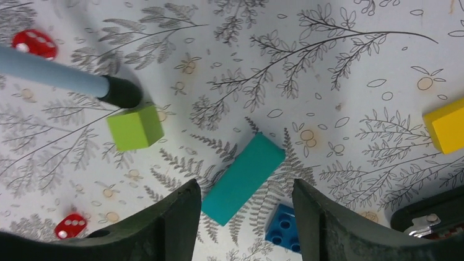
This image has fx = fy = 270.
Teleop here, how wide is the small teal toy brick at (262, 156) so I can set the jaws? 2.5 centimetres
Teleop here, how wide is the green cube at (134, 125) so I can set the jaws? 3.2 centimetres
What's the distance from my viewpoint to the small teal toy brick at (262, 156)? 18.3 centimetres
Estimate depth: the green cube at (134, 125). 17.4 centimetres
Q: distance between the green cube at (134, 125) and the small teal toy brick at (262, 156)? 8.6 centimetres
